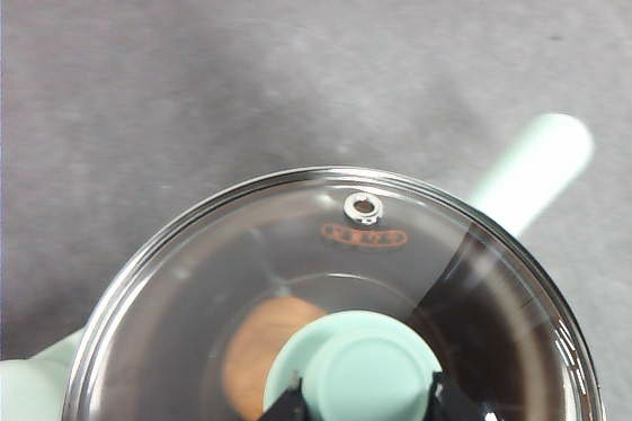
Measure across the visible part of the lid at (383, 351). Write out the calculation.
Actual span ≈ 16.1 cm
Endpoints: (78, 351), (586, 351)
Apparent span = 586 − 78 = 508 px
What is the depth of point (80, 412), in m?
0.150
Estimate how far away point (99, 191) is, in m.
0.323
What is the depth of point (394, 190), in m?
0.179
